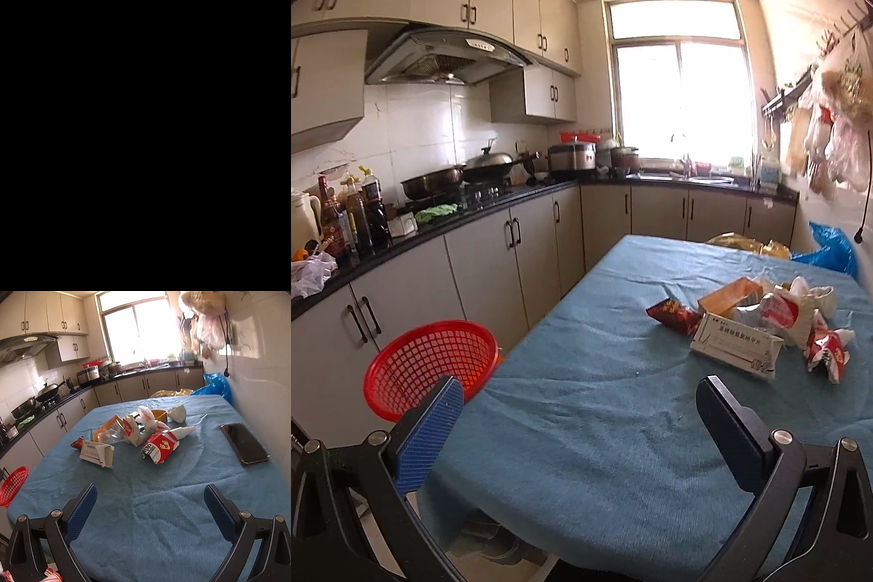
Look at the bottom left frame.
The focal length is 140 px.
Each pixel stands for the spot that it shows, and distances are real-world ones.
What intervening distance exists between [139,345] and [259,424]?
2075 mm

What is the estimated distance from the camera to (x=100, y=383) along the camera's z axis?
1.702 meters

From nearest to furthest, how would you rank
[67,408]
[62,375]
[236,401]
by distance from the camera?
[236,401], [67,408], [62,375]

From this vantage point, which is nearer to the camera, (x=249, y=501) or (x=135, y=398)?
(x=249, y=501)

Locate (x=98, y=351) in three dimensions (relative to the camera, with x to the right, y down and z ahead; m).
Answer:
(-0.795, -1.445, 1.894)

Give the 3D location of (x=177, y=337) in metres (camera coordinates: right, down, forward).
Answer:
(0.465, -1.509, 1.644)

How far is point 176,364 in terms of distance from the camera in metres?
1.745

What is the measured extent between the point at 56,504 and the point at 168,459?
27.4cm

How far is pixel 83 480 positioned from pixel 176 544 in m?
0.239

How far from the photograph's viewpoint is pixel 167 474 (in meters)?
0.256

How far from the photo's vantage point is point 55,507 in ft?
0.722

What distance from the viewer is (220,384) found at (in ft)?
2.456

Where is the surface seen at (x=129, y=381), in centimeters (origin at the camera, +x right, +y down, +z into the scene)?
(-19.8, -68.0, 161.4)

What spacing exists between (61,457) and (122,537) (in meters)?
0.340

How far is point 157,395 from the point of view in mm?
1102

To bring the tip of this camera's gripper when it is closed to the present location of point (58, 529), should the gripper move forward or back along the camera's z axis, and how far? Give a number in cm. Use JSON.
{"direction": "back", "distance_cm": 7.7}

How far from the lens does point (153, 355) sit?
1.890m

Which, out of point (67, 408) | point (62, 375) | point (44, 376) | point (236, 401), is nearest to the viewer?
point (236, 401)

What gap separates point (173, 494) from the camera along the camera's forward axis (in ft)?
0.697

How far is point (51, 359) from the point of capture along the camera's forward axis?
134.2 centimetres

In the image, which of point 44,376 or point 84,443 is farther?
point 44,376

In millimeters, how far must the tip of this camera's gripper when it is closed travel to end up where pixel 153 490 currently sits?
116

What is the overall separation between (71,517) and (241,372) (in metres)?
0.767

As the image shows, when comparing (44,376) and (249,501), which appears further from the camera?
(44,376)

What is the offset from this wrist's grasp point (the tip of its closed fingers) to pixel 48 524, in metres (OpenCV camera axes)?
(-0.061, 0.003, -0.075)

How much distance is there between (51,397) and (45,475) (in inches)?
52.97

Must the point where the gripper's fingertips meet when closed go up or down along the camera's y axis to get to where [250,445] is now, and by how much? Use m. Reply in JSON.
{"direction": "up", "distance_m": 0.028}
